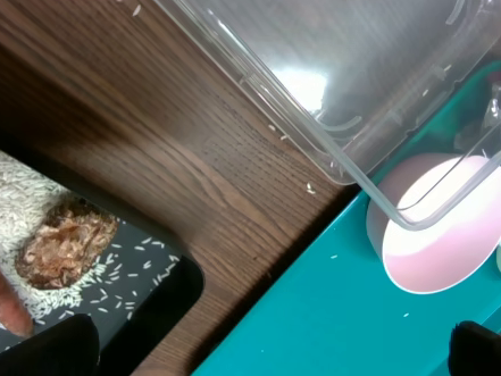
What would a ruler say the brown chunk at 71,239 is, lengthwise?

6.4cm

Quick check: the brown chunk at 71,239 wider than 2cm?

yes

